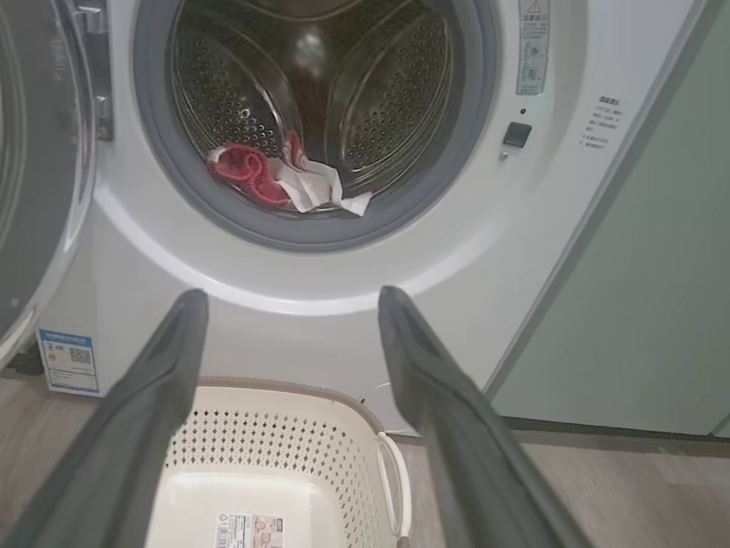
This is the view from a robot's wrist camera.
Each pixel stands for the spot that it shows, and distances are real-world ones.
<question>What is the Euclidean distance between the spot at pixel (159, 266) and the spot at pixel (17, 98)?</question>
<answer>Roughly 9.5 inches.</answer>
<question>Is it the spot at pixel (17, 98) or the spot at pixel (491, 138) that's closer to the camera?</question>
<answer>The spot at pixel (17, 98).</answer>
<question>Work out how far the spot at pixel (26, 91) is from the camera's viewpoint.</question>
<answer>Roughly 10.1 inches.</answer>
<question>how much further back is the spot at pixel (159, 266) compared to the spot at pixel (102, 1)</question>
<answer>Roughly 5.1 inches.</answer>
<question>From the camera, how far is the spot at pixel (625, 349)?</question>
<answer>Roughly 25.4 inches.</answer>
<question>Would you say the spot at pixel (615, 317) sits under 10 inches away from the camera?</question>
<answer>No.</answer>
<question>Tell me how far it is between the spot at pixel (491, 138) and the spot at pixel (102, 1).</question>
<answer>Roughly 15.2 inches.</answer>
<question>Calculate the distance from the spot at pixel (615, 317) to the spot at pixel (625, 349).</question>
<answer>Roughly 2.7 inches.</answer>
